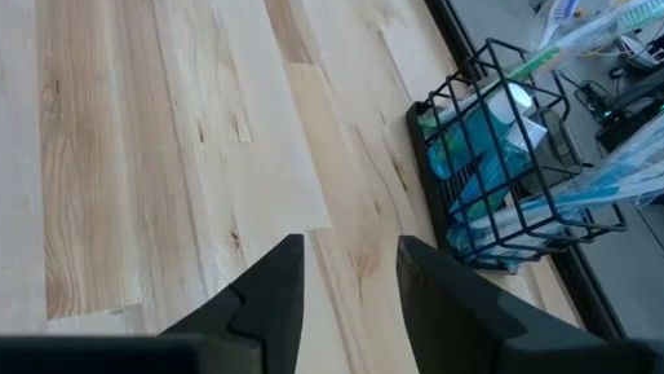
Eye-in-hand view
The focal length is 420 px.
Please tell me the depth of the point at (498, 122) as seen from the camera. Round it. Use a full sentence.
The z-distance from the camera to the point at (498, 122) is 12 inches.
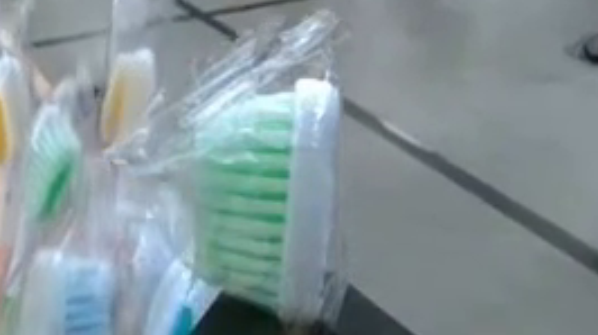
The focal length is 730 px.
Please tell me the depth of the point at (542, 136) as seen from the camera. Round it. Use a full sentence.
The z-distance from the camera to the point at (542, 136) is 99 inches.
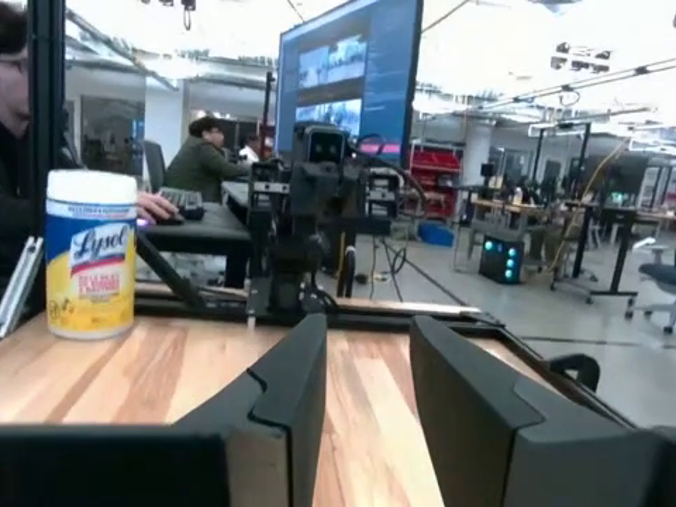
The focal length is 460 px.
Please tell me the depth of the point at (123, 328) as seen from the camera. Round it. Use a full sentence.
The z-distance from the camera to the point at (123, 328) is 24 inches.
